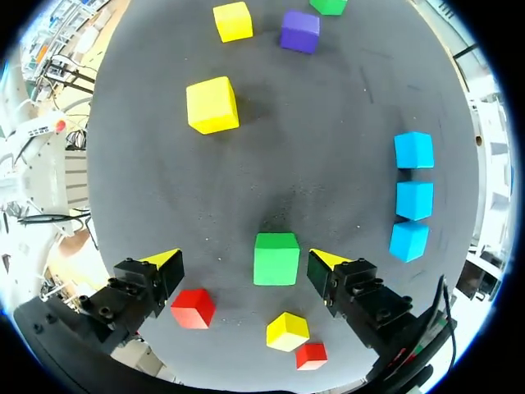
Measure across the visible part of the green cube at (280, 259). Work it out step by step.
Actual span: about 2.9 cm
Edge pixels: (253, 259), (299, 259)
Span in the image = 299 - 253 = 46 px
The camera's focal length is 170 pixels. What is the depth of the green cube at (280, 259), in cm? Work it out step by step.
Distance from the camera = focal length * actual span / span in the image = 170 * 2.9 / 46 = 10.7 cm
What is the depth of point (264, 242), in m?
0.11
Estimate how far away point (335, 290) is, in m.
0.07
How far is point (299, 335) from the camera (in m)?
0.11
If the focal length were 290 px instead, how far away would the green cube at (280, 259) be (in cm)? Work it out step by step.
Distance from the camera = focal length * actual span / span in the image = 290 * 2.9 / 46 = 18.3 cm
